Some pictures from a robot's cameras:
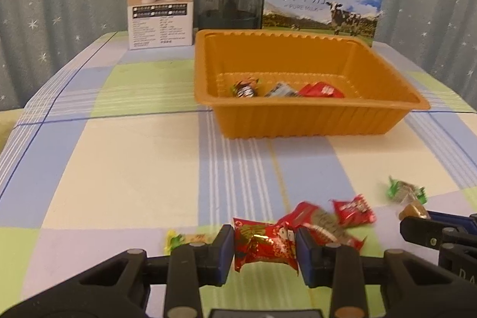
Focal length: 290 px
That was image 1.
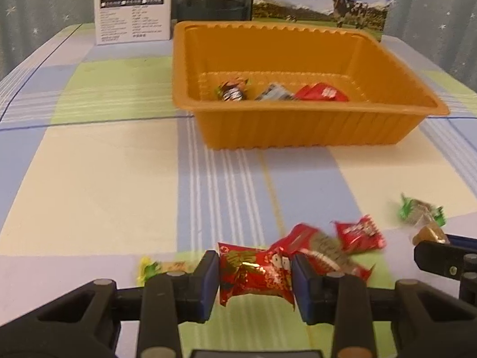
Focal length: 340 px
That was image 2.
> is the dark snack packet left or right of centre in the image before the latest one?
right
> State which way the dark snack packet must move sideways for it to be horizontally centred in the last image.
left
